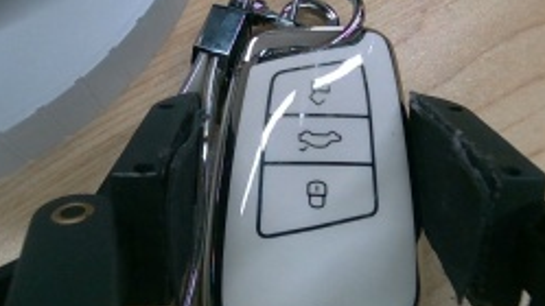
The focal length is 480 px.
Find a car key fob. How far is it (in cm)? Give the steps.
Pixel: (311, 259)
Edge pixels: (215, 189), (410, 189)
Span in pixels = 410 - 215 = 195 px
True span ≈ 3.5 cm
Distance from the camera = focal length * true span / span in pixels = 480 * 3.5 / 195 = 8.6 cm
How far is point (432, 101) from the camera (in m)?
0.090
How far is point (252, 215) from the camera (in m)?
0.082
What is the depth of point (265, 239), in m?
0.080
